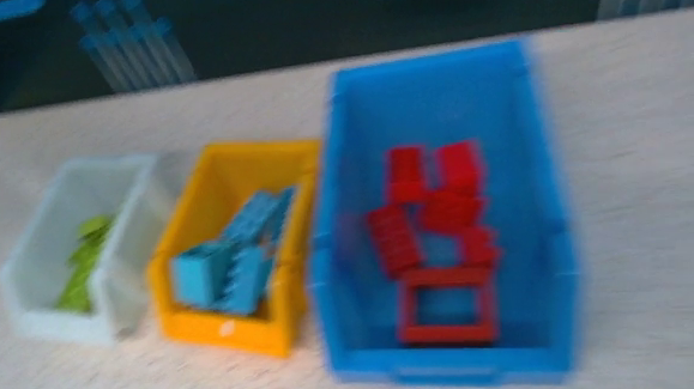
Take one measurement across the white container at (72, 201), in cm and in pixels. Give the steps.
Actual size ≈ 18.2 cm
Opposite edges: (60, 339), (107, 157)
Size in the image = √((107 - 60)² + (339 - 157)²) = 188 px
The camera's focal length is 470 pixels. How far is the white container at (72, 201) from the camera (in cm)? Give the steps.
Depth = focal length × actual size / size in the image = 470 × 18.2 / 188 = 45.5 cm
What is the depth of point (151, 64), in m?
0.63
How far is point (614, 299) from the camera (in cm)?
34.1
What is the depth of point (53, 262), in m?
0.47
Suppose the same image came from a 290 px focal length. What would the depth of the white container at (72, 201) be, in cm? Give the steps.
Depth = focal length × actual size / size in the image = 290 × 18.2 / 188 = 28.1 cm
